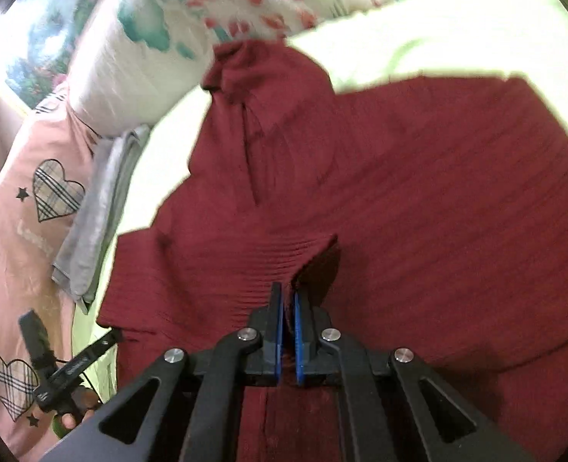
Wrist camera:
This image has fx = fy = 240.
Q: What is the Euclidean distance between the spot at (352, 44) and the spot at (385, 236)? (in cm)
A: 24.7 centimetres
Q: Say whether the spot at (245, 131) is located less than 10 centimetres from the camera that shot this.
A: no
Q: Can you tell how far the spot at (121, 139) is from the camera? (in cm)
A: 48.2 centimetres
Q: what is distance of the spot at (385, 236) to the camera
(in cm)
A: 13.4 centimetres
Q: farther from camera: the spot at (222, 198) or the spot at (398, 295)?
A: the spot at (222, 198)
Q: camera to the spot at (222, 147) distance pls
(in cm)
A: 25.1 centimetres
